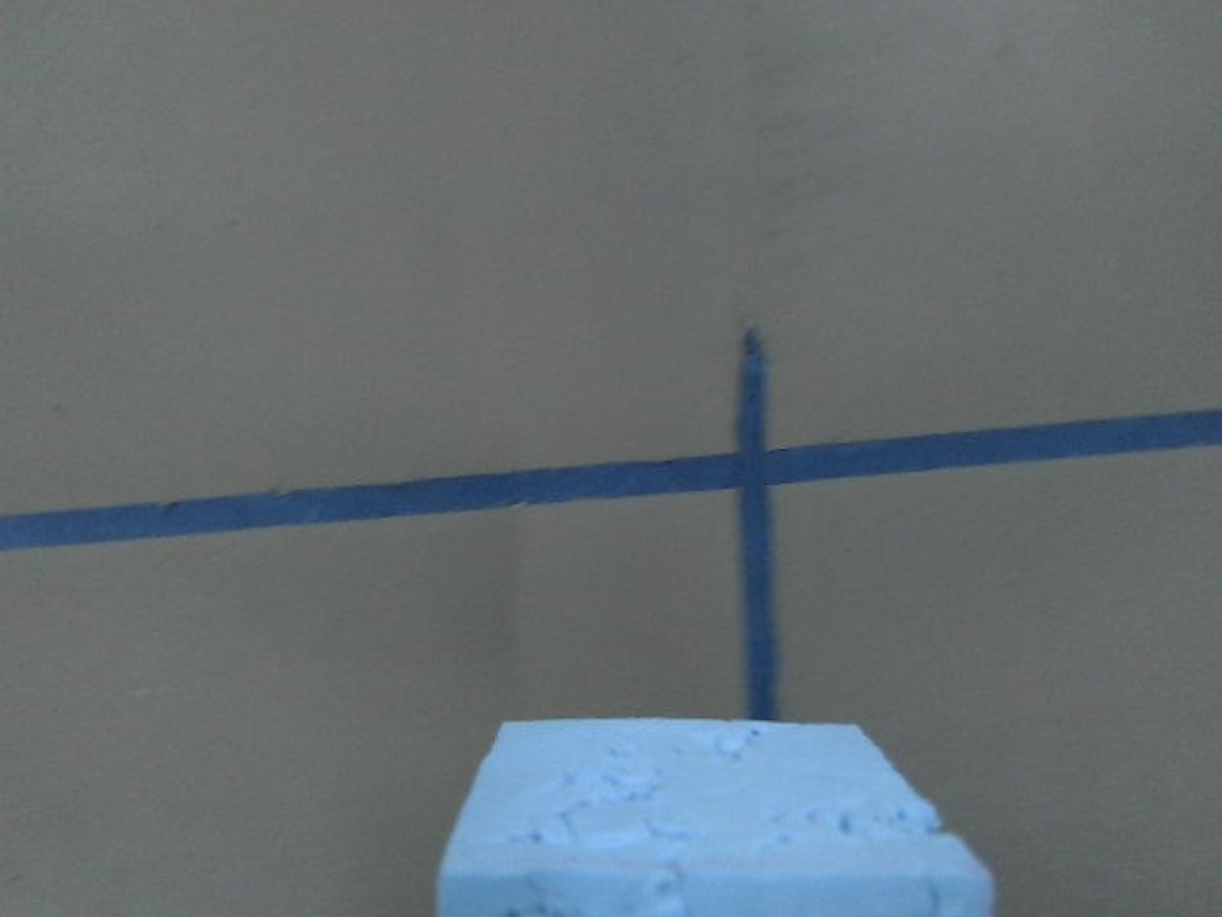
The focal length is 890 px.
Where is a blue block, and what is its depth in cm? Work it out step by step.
Location: (592, 816)
Opposite edges: (459, 817), (938, 817)
Apparent size = 938 − 459 = 479 px
Physical size ≈ 6.5 cm
Distance = focal length × physical size ÷ apparent size = 890 × 6.5 ÷ 479 = 12.1 cm
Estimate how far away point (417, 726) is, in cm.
24.9
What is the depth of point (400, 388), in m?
0.25
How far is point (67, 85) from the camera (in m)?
0.25
